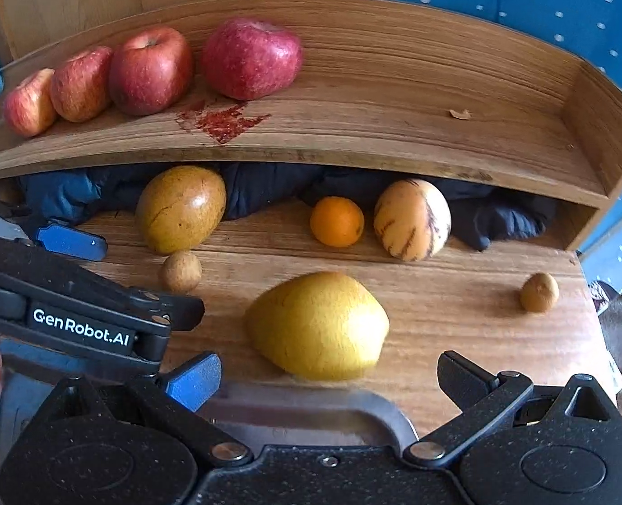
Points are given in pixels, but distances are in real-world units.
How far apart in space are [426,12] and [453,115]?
8.3cm

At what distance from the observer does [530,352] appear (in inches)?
6.99

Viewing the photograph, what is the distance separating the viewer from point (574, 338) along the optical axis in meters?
0.180

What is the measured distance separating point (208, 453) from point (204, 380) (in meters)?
0.059

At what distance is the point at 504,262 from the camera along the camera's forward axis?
21.9 centimetres

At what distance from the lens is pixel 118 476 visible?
4.1cm

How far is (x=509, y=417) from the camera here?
0.065 metres

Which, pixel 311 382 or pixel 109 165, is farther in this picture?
pixel 109 165

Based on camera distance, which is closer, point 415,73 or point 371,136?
point 371,136

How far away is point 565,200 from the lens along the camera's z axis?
0.696 feet

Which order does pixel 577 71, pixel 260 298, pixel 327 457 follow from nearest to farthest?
pixel 327 457
pixel 260 298
pixel 577 71

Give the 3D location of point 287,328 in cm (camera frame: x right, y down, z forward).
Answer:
(-1.1, 3.4, 14.9)

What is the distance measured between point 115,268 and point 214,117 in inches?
5.05

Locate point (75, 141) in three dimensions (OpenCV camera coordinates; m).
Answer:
(-0.185, -0.089, 0.206)

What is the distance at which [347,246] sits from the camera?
21.7 centimetres

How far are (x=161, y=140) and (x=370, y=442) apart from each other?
0.711ft

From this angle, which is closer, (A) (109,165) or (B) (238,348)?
(B) (238,348)

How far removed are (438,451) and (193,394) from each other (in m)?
0.080

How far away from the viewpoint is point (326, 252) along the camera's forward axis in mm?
225

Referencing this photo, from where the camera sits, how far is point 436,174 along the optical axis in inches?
7.51

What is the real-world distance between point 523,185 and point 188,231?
21.5 cm

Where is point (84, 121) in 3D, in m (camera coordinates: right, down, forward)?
(-0.187, -0.110, 0.216)

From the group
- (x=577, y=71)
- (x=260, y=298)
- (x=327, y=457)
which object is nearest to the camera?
(x=327, y=457)
